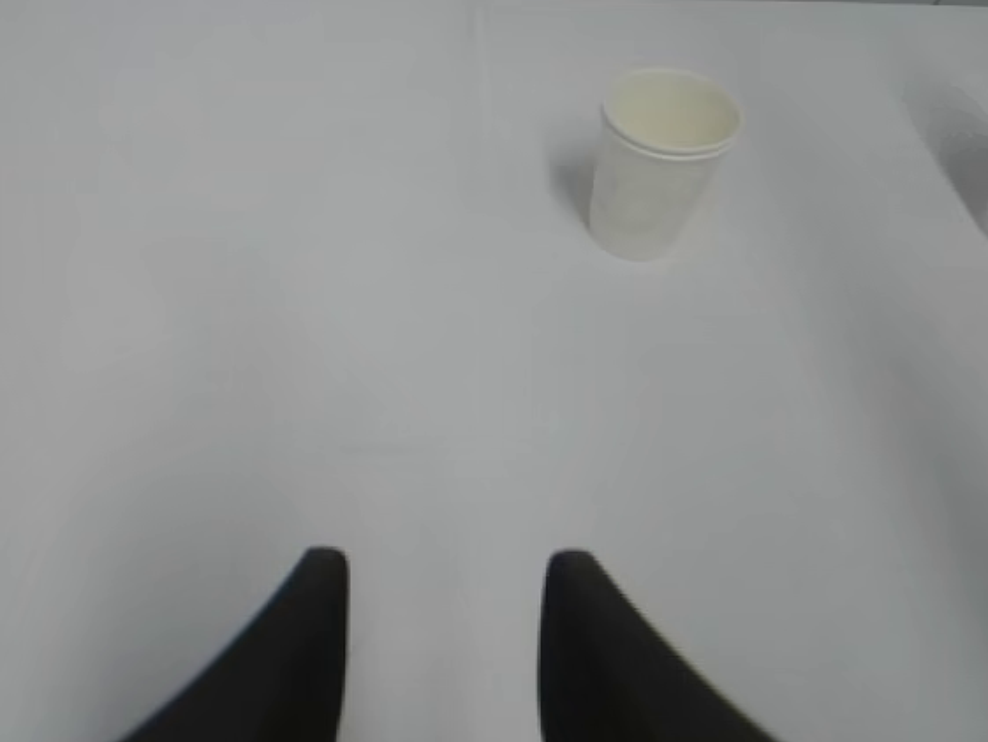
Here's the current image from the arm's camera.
(1) how far left-right is the cup relative to the hand
1. 12.5 cm right 2. 12.5 cm left
Solution: 1.
(2) how far ahead of the gripper tips is the cup along its axis
1. 12.7 cm 2. 70.7 cm 3. 22.5 cm 4. 39.9 cm
Solution: 4.
(3) Identify whether the end effector should move up or down in the wrist image to point at the cup.
1. up 2. down
Solution: 1.
